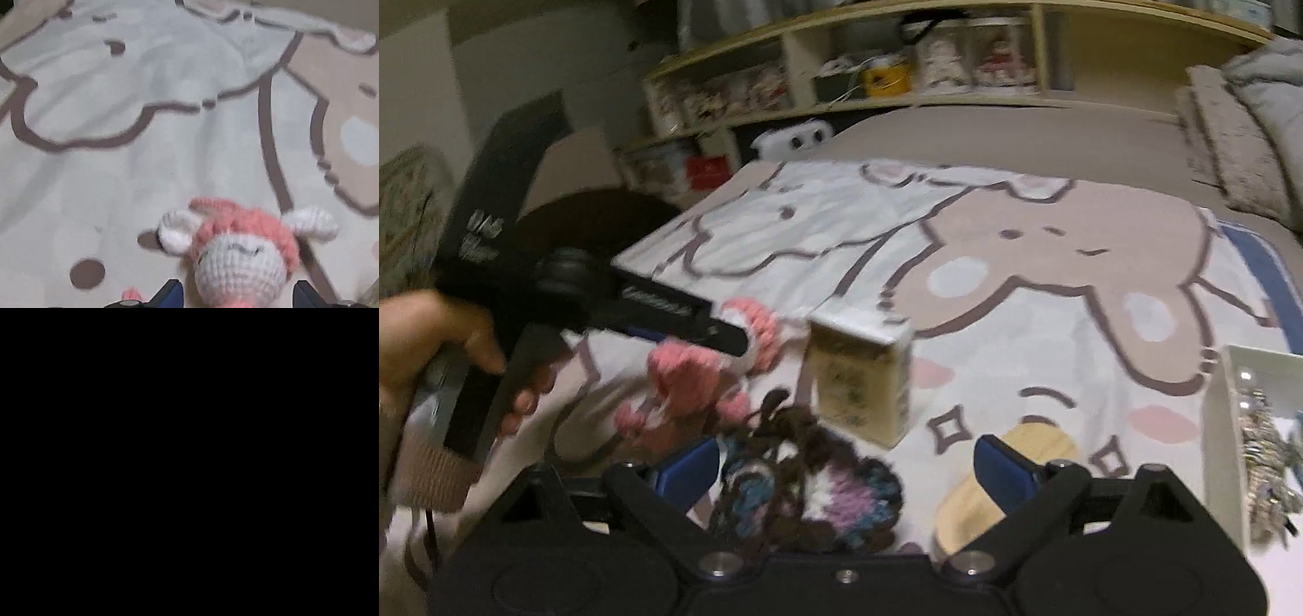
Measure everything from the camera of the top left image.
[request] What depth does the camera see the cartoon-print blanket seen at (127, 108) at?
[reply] The cartoon-print blanket seen at (127, 108) sits about 286 mm away.
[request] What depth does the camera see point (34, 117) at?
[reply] Point (34, 117) sits about 267 mm away.
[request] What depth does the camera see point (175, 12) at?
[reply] Point (175, 12) sits about 429 mm away.
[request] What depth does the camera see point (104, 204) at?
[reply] Point (104, 204) sits about 215 mm away.
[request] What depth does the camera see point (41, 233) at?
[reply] Point (41, 233) sits about 193 mm away.
